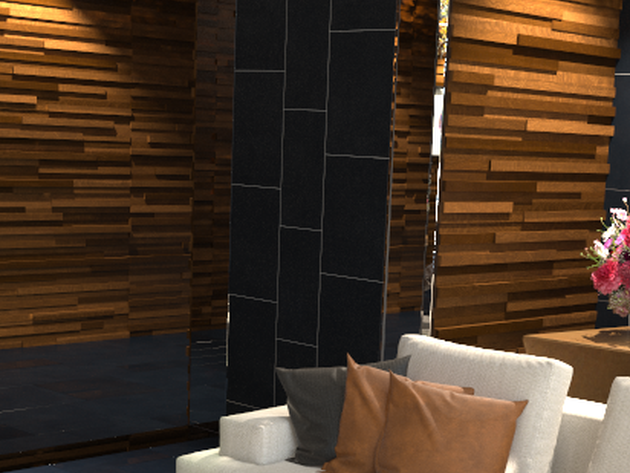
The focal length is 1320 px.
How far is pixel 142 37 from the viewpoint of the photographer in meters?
9.96

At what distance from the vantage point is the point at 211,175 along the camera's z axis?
6.91 meters

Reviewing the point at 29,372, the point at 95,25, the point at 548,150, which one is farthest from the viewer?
the point at 95,25

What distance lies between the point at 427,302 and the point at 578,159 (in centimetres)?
122

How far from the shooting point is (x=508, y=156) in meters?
6.13

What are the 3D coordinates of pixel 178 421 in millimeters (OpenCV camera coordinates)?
(-748, 1015, 7175)

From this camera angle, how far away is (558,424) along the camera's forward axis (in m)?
4.39

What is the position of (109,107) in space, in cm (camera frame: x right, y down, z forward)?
(-147, -90, 977)

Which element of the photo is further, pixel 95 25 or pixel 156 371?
pixel 95 25

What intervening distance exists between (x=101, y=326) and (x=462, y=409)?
5923 mm

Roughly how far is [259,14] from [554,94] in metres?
1.48

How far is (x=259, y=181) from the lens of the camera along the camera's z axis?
665cm

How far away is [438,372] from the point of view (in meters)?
4.63

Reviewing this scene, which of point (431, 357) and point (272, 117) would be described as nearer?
point (431, 357)

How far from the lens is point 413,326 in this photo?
593cm

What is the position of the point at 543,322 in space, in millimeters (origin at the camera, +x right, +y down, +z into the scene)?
(1122, 423, 6432)

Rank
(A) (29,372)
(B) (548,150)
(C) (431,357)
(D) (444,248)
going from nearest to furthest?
(C) (431,357)
(D) (444,248)
(B) (548,150)
(A) (29,372)

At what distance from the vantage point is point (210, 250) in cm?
694

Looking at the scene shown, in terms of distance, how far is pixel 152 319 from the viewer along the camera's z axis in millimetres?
10193

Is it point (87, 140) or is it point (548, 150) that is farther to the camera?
point (87, 140)

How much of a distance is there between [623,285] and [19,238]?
16.3 feet

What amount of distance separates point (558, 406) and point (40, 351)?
221 inches

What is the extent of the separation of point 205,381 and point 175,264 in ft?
11.2
